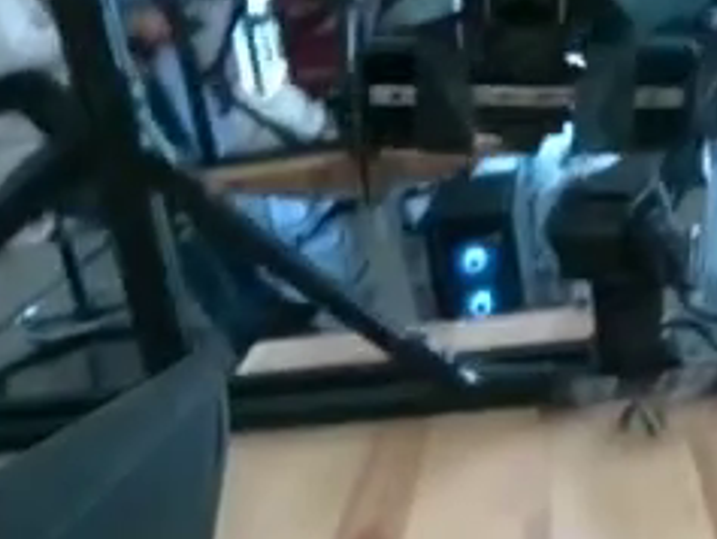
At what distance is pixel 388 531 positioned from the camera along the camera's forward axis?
2.019 feet

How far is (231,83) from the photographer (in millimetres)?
1701

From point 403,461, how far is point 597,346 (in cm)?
16.8

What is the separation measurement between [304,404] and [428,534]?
0.640 feet

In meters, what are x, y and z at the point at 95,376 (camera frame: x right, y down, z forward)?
(-0.213, 0.087, 0.821)

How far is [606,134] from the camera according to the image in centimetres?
53.6

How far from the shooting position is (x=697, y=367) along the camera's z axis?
0.693 metres

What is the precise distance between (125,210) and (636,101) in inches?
15.73

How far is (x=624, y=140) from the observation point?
541mm

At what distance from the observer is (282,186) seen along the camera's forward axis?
57.76 inches

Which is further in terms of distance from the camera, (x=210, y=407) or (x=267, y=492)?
(x=267, y=492)

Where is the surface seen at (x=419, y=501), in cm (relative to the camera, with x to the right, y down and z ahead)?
(4.1, 15.0, 64.0)

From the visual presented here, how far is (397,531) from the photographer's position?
2.012 feet

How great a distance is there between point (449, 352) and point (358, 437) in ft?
0.312

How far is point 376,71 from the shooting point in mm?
539

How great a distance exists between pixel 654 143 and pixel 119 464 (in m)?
0.514

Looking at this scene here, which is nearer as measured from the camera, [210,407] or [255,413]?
[210,407]

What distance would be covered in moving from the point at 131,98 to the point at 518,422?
1.217ft

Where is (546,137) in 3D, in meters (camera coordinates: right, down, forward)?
(0.106, -0.074, 0.539)

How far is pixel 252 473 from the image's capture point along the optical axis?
712 mm
